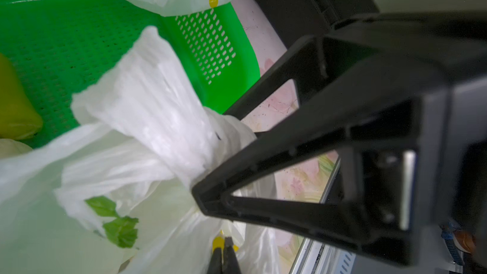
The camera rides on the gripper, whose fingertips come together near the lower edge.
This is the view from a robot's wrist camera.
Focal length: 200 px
Q1. My hand camera: how far up or down to the green basket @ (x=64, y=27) from my aim in centimetres? A rough figure will do. Don't use digits.
A1. ten centimetres up

Q2. Tell me if the green basket is further right than the fingers.
A2. no

Q3. How far in the gripper's pointing direction does the green basket lie beyond the fingertips in centimetres? A rough figure will do. Don't use digits.
A3. twenty-two centimetres

